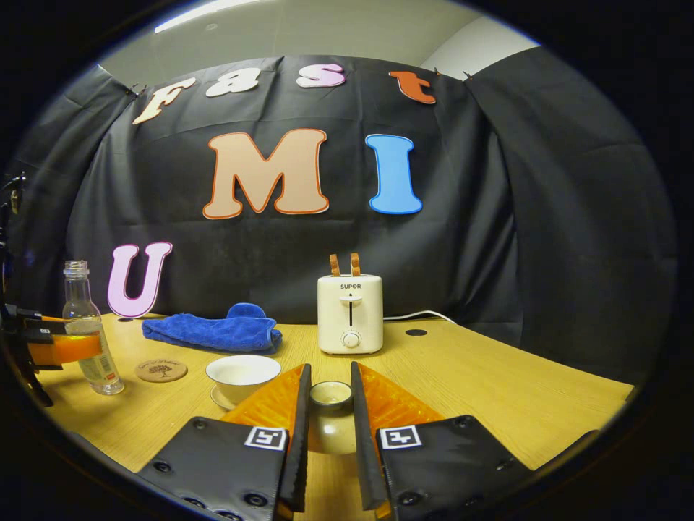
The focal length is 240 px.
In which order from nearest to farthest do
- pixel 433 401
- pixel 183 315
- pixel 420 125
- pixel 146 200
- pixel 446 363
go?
1. pixel 433 401
2. pixel 446 363
3. pixel 183 315
4. pixel 146 200
5. pixel 420 125

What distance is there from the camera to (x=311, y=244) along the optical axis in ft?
2.312

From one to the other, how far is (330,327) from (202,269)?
1.580 feet

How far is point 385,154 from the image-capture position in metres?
0.717

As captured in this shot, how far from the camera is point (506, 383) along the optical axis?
239 millimetres

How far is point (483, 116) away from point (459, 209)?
0.605m

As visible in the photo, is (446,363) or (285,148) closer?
(446,363)

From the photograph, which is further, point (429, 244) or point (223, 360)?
point (429, 244)

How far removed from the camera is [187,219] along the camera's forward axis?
61.9 cm

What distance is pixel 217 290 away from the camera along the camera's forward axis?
0.658 meters

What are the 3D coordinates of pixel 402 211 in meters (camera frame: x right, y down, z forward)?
(0.177, -0.176, 0.715)

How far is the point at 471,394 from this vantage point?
238mm

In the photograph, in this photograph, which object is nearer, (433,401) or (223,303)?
(433,401)

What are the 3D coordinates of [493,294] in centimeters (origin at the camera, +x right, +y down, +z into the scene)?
(50.4, 12.6, 68.1)

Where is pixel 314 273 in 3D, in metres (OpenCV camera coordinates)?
(-0.103, 0.048, 0.724)

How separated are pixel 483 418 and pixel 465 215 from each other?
2.246 ft

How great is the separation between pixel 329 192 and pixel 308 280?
1.054 ft

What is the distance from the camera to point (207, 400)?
0.213 metres

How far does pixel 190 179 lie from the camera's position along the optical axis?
613 mm

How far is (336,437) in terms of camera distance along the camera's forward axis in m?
0.085

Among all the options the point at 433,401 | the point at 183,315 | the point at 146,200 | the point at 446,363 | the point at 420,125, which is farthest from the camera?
the point at 420,125

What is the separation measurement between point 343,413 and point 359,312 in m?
0.337

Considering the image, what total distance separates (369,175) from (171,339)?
2.540 feet
